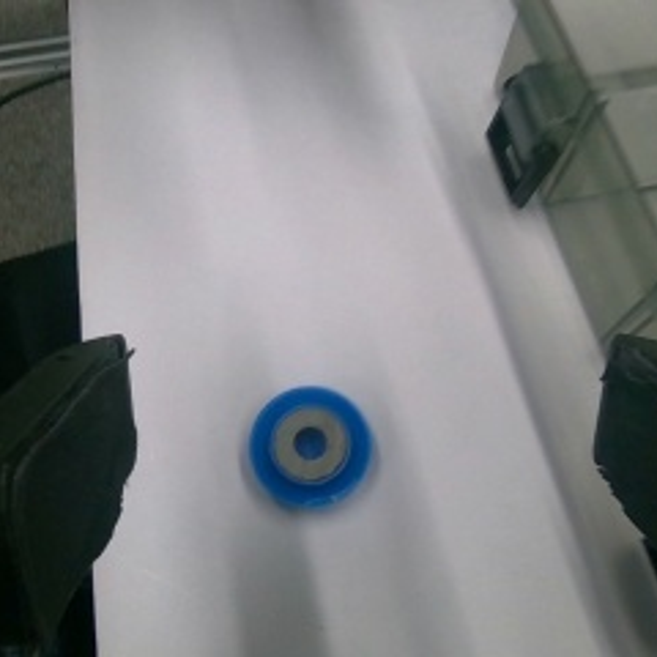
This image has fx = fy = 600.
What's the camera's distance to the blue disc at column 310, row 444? 5.6 in
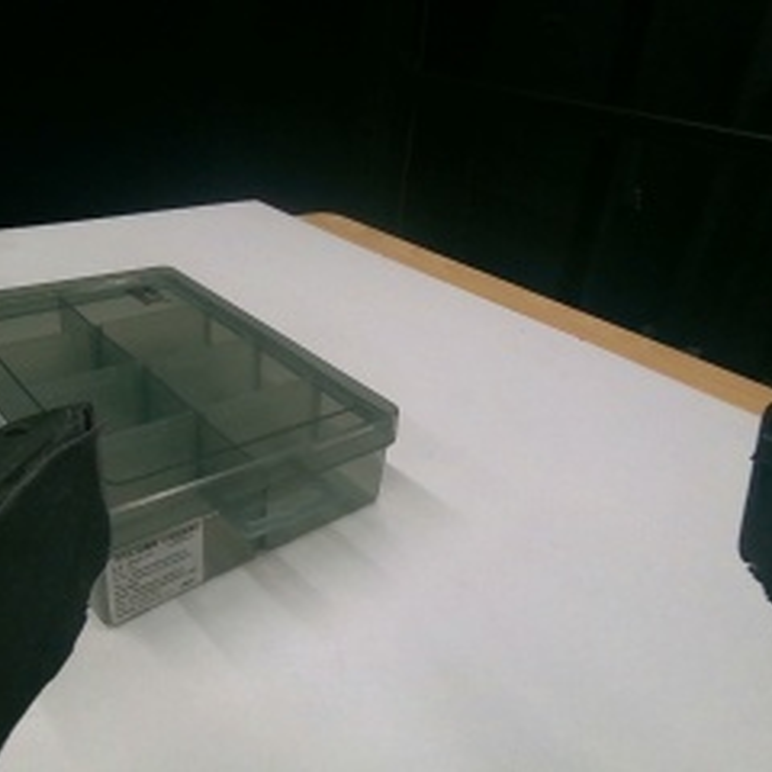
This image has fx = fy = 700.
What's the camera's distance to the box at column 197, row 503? 9.1 in
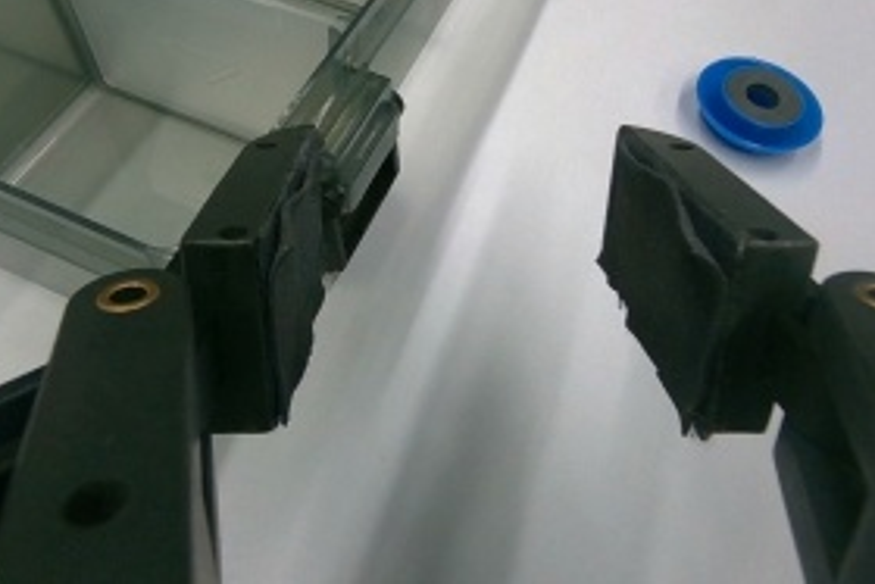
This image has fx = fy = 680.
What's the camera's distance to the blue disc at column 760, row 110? 6.0 in
